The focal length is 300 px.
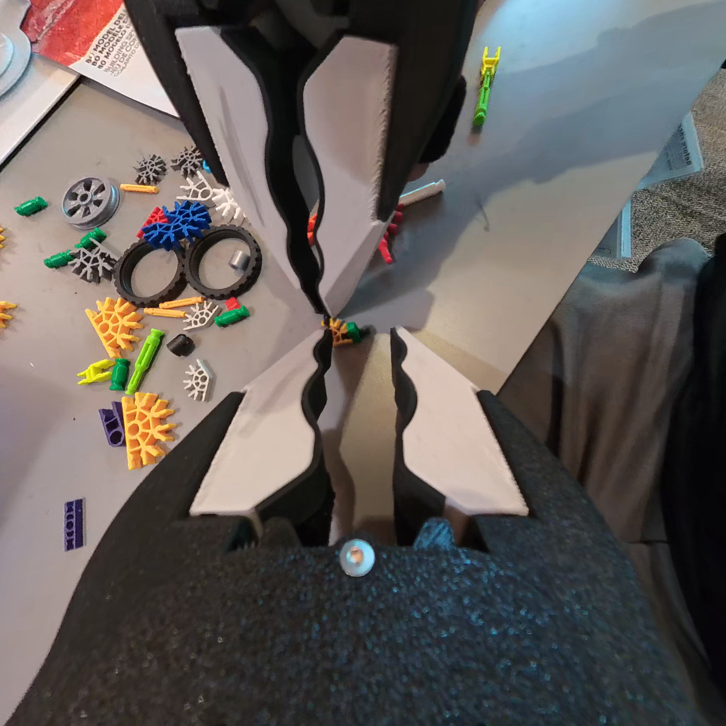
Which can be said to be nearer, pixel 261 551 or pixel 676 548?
pixel 261 551

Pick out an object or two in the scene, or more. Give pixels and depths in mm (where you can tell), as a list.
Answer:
- small yellow connector (338, 332)
- grey table (491, 275): 154 mm
- booklet (86, 39): 230 mm
- grey wheel hub (90, 202): 194 mm

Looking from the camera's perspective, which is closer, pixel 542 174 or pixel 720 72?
pixel 542 174

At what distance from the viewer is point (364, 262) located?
0.119 metres

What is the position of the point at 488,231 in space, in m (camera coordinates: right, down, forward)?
(0.066, -0.069, 0.159)

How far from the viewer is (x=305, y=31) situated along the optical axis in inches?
3.47

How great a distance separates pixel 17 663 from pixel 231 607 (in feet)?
0.648

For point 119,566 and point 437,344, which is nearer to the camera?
point 119,566

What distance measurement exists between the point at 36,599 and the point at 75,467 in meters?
0.061

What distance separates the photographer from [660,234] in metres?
0.868

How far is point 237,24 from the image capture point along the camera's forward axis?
83 millimetres

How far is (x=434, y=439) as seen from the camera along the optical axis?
0.255 feet

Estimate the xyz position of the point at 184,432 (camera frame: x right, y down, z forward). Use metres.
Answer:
(-0.092, 0.036, 0.156)

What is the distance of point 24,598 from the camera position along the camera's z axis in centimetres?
14.7

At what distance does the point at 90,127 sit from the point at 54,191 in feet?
0.178

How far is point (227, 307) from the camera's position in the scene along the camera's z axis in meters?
0.168

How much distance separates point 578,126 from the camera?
0.166 m
